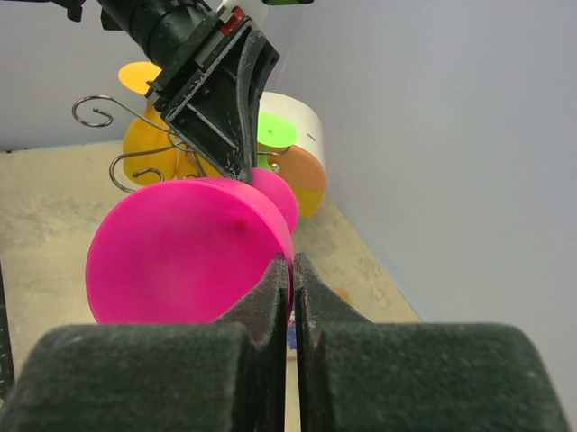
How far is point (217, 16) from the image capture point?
0.247 meters

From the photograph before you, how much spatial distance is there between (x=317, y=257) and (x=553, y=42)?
0.554 metres

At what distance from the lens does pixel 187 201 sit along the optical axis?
0.136m

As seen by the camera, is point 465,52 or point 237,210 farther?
point 465,52

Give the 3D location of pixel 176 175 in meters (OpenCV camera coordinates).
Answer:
(-0.195, -0.075, 0.583)

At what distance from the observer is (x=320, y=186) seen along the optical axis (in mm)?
667

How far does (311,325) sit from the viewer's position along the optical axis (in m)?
0.075

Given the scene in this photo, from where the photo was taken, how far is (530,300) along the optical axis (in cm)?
60.2

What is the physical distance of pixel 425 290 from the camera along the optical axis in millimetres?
772

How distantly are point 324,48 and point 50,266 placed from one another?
2.455 feet

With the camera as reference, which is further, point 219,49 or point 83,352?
point 219,49

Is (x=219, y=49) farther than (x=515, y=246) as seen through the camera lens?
No

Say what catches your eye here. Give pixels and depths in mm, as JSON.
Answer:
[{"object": "white cylinder", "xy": [308, 128], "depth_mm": 680}]

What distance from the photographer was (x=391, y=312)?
76.6 cm

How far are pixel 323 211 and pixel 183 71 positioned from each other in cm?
66.6

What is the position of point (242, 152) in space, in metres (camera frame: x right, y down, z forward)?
(-0.040, -0.053, 0.277)

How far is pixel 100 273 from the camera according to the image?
13.5cm

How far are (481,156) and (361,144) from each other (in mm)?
281
